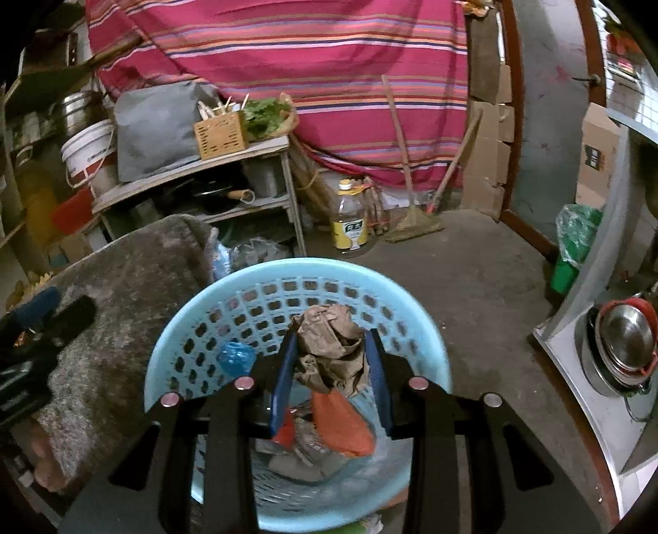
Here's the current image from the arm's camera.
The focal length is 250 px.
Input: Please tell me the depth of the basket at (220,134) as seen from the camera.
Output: Around 25.3 inches.
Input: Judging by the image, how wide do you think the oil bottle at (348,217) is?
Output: Around 5.7 inches.
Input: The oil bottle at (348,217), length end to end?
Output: Around 13.3 inches.
